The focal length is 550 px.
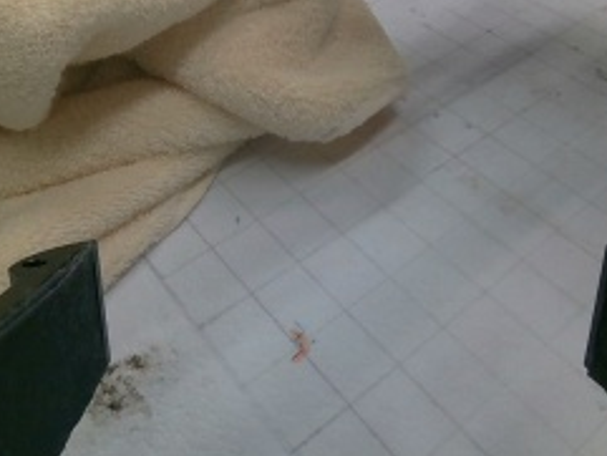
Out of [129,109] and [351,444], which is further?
[129,109]

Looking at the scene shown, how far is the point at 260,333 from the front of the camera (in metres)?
0.169

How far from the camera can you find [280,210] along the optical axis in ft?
0.658

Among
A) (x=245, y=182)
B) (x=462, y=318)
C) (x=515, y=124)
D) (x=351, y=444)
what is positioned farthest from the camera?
(x=515, y=124)

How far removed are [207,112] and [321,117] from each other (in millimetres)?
40

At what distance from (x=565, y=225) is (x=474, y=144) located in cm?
4.8

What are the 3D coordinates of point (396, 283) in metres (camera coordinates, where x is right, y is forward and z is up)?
(0.031, 0.181, -0.018)

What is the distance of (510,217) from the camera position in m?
0.198

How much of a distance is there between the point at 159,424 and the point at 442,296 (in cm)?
9.5

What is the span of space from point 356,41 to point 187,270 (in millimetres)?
113

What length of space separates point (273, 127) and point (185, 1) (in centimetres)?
4.9

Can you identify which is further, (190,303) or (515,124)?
(515,124)

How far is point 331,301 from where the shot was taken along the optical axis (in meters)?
0.177

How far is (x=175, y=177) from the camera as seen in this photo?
192 millimetres

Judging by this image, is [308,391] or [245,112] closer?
[308,391]

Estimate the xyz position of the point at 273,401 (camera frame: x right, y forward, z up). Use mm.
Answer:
(-9, 155, -50)

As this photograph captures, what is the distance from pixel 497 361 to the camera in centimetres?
16.3

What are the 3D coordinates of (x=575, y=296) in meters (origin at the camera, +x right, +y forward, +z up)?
(0.088, 0.178, -0.022)

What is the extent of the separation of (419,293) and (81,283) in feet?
0.384

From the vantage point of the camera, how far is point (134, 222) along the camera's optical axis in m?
0.186

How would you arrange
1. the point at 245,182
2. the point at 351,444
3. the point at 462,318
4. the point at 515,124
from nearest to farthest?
the point at 351,444 → the point at 462,318 → the point at 245,182 → the point at 515,124

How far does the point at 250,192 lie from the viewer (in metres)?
0.206

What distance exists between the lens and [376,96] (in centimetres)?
20.2
